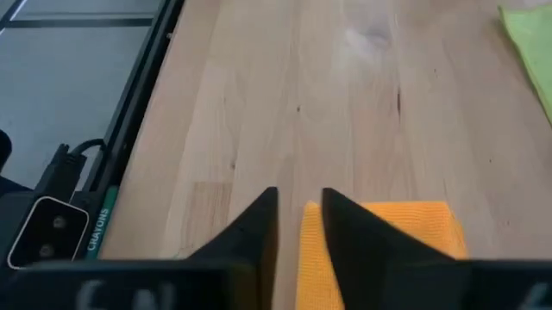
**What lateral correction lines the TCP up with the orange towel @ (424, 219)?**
8.0 centimetres right.

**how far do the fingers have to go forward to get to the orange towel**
Something like 5.1 centimetres.

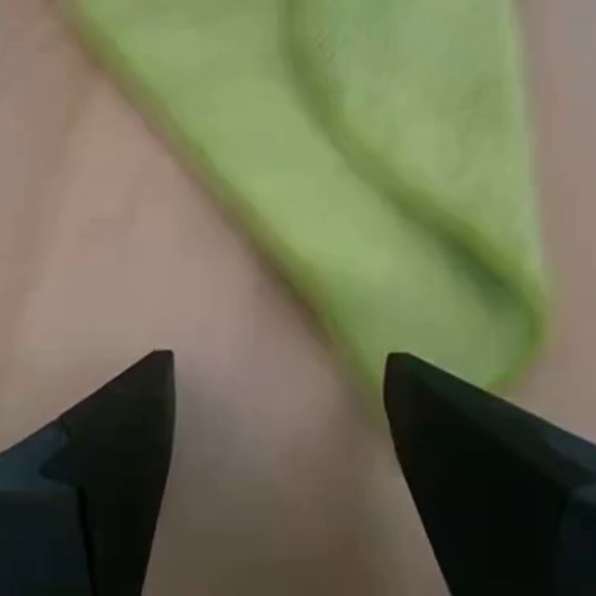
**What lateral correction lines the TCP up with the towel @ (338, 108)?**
1.9 centimetres right.

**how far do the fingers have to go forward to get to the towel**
Something like 5.2 centimetres.

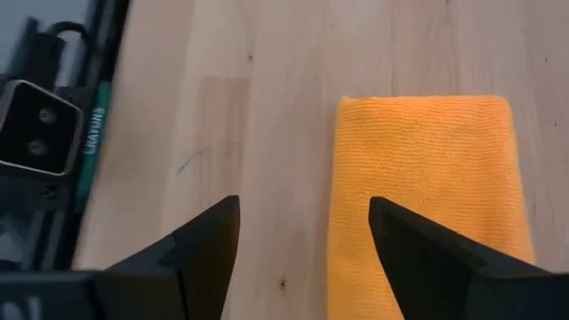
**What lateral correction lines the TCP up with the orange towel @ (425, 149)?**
6.4 centimetres right.

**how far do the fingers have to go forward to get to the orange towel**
Something like 4.9 centimetres.

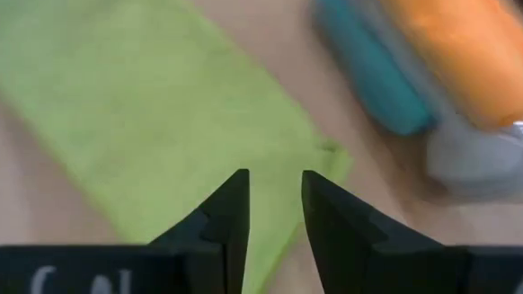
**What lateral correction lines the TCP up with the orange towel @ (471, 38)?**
12.1 centimetres right.

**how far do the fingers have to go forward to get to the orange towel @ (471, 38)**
Something like 8.9 centimetres.

